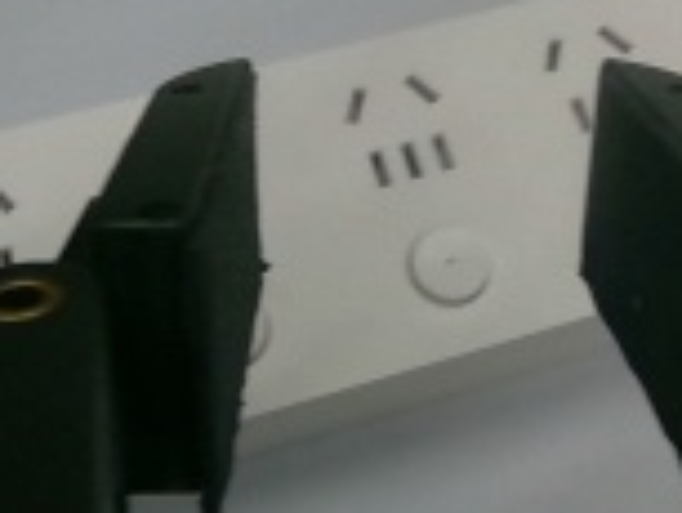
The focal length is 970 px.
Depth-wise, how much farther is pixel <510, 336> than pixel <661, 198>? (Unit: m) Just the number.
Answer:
0.081
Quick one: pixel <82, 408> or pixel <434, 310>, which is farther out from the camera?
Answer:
pixel <434, 310>
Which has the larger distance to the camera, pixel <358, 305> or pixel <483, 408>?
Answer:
pixel <483, 408>
